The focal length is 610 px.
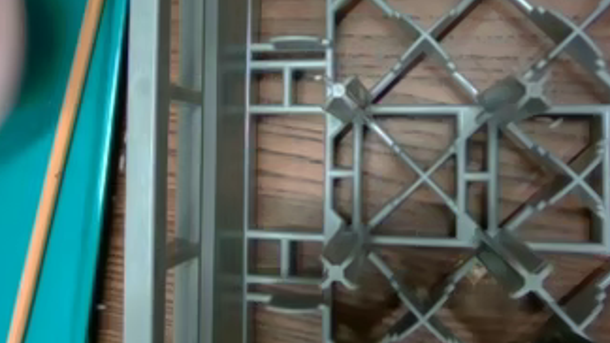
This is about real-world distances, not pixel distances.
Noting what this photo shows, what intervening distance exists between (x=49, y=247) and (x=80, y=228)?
0.019 metres

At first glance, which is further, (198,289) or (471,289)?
(471,289)

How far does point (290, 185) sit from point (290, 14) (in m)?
0.076

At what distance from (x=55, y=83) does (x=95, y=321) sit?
0.115m

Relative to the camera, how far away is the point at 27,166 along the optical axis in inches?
11.36

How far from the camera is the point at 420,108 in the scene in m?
0.244

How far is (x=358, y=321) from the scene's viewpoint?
0.867 feet

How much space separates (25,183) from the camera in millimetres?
289

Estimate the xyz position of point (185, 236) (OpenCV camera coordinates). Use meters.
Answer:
(-0.042, 0.022, 0.211)

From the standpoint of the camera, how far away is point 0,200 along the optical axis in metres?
0.291

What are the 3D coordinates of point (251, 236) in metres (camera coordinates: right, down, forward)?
(-0.023, 0.027, 0.256)

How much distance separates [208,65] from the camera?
215 mm

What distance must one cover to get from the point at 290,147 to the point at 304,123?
0.040 feet

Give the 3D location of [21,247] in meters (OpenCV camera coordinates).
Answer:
(-0.138, 0.037, 0.289)

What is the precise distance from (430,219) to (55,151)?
0.174 metres

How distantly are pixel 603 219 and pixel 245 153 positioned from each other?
13.9 cm

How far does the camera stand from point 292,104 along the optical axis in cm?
25.4

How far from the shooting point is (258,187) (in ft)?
0.884

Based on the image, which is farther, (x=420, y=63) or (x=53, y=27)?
(x=53, y=27)

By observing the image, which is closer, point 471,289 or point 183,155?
point 183,155

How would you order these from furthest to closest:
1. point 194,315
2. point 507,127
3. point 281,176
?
point 281,176, point 507,127, point 194,315

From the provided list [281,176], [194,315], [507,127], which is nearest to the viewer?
[194,315]

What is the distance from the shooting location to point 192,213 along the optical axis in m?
0.212
